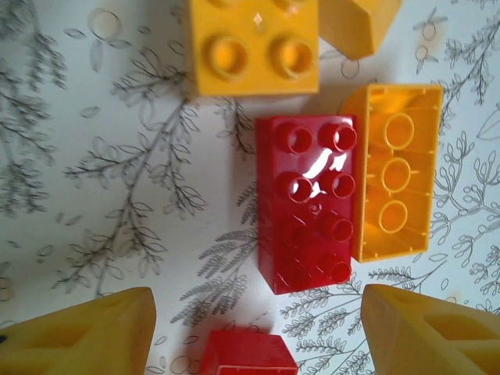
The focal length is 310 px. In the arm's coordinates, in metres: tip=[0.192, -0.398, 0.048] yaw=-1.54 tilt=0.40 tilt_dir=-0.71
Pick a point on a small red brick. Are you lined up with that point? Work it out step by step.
Small red brick: pixel (246, 355)
Going straight down, the gripper lands at: (236, 260)
Gap right in the image: about -0.001 m
Gap up in the image: about -0.030 m
Image right, in the arm's axes = (cos(yaw), sin(yaw)) = (cos(-1.54), sin(-1.54)) = (0.031, -1.000)
Image up, in the arm's axes = (-sin(yaw), cos(yaw)) = (1.000, 0.031)
Move = gap right * image right + gap up * image up = -0.001 * (0.031, -1.000) + (-0.030) * (1.000, 0.031) = (-0.030, 0.000) m
Target = tip + move = (0.192, -0.398) + (-0.030, 0.000) = (0.162, -0.398) m
Length of the move = sqrt((-0.030)^2 + 0.000^2) = 0.030 m
Lined up (within 0.02 m)? 0.030 >= 0.02, so no
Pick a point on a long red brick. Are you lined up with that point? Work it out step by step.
Long red brick: pixel (308, 204)
Going straight down, the gripper lands at: (236, 260)
Gap right in the image: about 0.022 m
Gap up in the image: about 0.026 m
Image right, in the arm's axes = (cos(yaw), sin(yaw)) = (cos(-1.54), sin(-1.54)) = (0.031, -1.000)
Image up, in the arm's axes = (-sin(yaw), cos(yaw)) = (1.000, 0.031)
Move = gap right * image right + gap up * image up = 0.022 * (0.031, -1.000) + 0.026 * (1.000, 0.031) = (0.027, -0.021) m
Target = tip + move = (0.192, -0.398) + (0.027, -0.021) = (0.219, -0.419) m
Length of the move = sqrt(0.027^2 + (-0.021)^2) = 0.034 m
Lined up (within 0.02 m)? 0.034 >= 0.02, so no
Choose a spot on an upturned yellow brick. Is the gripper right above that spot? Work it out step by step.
Upturned yellow brick: pixel (394, 172)
Going straight down, the gripper lands at: (236, 260)
Gap right in the image: about 0.056 m
Gap up in the image: about 0.036 m
Image right, in the arm's axes = (cos(yaw), sin(yaw)) = (cos(-1.54), sin(-1.54)) = (0.031, -1.000)
Image up, in the arm's axes = (-sin(yaw), cos(yaw)) = (1.000, 0.031)
Move = gap right * image right + gap up * image up = 0.056 * (0.031, -1.000) + 0.036 * (1.000, 0.031) = (0.038, -0.055) m
Target = tip + move = (0.192, -0.398) + (0.038, -0.055) = (0.230, -0.453) m
Length of the move = sqrt(0.038^2 + (-0.055)^2) = 0.067 m
Lined up (within 0.02 m)? 0.067 >= 0.02, so no
